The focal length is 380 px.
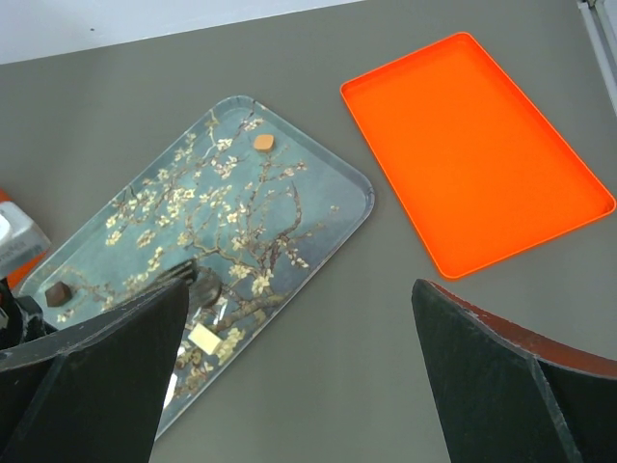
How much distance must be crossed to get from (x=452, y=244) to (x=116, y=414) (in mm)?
403

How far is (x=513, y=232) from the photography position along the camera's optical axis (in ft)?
1.385

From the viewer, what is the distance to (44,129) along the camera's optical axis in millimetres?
680

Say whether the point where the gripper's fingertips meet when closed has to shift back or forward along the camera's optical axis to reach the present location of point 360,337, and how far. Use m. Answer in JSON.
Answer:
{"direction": "forward", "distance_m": 0.265}

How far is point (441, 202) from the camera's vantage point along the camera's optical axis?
17.95 inches

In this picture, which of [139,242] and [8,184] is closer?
[139,242]

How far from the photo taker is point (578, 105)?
0.466 m

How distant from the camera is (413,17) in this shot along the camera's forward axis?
586 mm

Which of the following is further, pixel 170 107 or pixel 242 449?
pixel 170 107

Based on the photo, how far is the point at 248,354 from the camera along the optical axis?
433 millimetres

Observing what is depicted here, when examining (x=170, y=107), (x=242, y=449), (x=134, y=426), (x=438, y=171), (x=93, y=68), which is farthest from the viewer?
(x=93, y=68)

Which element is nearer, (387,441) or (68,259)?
(387,441)

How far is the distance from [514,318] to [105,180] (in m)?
0.597

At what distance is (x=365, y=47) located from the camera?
58.3cm

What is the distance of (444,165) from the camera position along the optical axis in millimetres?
474

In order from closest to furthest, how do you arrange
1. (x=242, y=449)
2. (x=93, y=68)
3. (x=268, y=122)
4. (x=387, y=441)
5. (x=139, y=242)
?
(x=387, y=441)
(x=242, y=449)
(x=139, y=242)
(x=268, y=122)
(x=93, y=68)

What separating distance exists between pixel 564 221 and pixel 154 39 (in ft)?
2.436

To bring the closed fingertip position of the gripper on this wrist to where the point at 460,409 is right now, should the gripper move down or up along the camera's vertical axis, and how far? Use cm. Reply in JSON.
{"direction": "down", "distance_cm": 2.9}

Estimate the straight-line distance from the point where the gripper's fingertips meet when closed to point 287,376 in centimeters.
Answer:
29.8

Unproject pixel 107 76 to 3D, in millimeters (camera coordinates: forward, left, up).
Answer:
(700, 376, 296)

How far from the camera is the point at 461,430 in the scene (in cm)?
10.4

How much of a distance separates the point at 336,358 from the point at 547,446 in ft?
1.165

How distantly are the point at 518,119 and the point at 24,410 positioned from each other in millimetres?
549

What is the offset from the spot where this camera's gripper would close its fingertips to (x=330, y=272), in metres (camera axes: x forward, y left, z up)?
(0.301, -0.030, -0.025)

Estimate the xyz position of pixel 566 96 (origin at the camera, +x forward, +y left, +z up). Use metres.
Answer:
(0.474, -0.328, 0.175)

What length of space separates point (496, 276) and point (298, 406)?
25.6cm

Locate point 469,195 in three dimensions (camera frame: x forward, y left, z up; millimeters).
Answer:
(452, -193, 47)
